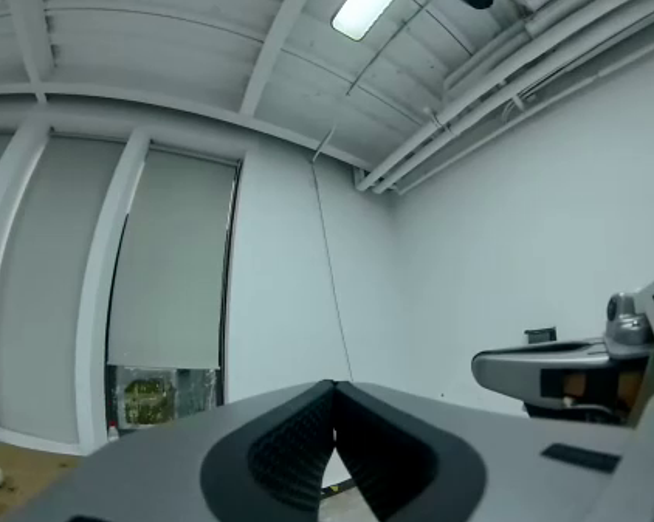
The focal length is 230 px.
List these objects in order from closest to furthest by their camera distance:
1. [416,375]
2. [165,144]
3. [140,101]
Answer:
[140,101], [165,144], [416,375]

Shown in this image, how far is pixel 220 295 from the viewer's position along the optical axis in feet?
4.81

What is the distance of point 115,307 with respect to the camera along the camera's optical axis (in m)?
1.11

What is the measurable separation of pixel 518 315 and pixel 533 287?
0.20m

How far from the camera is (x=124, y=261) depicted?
121.0 centimetres

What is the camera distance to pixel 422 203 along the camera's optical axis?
2062mm

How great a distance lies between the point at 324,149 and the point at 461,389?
2.08m

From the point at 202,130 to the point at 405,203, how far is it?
6.258ft

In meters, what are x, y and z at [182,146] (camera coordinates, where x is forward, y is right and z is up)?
(1.569, -1.133, 0.909)

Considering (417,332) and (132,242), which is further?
(417,332)

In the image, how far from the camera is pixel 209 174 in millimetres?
1671

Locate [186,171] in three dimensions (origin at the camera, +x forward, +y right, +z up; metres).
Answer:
(1.581, -1.071, 0.696)

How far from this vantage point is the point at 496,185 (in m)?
1.48

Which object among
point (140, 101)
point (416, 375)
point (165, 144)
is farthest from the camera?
point (416, 375)

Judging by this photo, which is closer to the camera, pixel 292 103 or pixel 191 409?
pixel 191 409

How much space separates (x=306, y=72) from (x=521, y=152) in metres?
1.63

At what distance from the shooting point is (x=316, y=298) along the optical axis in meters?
1.64

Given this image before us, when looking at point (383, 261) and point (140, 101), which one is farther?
point (383, 261)

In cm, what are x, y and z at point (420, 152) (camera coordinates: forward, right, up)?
(172.0, 75.0, 87.5)

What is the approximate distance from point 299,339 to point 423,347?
42.00 inches

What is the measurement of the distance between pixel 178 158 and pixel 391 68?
1.71 m

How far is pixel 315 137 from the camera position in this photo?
1842 millimetres

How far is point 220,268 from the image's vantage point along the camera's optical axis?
4.986 feet
